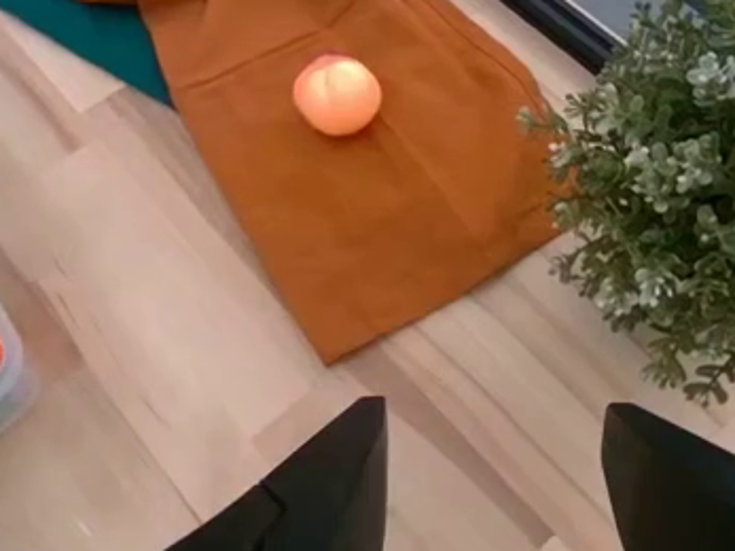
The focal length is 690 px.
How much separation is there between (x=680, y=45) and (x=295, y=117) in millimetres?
277

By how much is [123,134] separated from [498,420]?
1.063ft

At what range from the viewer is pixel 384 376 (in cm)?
40.7

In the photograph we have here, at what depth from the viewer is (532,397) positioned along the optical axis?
39.3cm

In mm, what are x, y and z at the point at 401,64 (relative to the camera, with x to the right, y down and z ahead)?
(25, -147, 491)

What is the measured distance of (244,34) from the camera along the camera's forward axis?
51.8cm

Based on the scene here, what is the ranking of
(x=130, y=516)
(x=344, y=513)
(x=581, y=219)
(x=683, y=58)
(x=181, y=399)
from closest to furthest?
(x=344, y=513) → (x=683, y=58) → (x=581, y=219) → (x=130, y=516) → (x=181, y=399)

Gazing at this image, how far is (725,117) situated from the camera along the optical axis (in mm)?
259

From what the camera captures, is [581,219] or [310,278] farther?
[310,278]

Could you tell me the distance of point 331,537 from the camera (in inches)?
2.53

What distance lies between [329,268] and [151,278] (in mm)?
114

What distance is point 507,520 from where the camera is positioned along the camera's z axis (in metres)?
0.365

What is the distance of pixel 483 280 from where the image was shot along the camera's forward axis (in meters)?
0.422

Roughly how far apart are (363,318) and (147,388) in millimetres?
134

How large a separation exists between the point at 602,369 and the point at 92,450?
30.0cm

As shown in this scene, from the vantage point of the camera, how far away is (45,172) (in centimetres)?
49.0

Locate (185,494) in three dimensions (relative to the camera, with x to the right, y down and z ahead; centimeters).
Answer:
(-10.1, 12.3, 38.6)

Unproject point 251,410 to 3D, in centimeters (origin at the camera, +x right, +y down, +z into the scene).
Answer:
(-6.7, 7.9, 40.4)

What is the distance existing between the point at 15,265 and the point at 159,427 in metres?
0.151

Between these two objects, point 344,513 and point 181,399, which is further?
point 181,399

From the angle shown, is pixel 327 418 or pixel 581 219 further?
pixel 327 418

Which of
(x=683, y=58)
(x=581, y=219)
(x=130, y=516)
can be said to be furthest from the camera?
(x=130, y=516)

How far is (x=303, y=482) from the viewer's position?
76mm
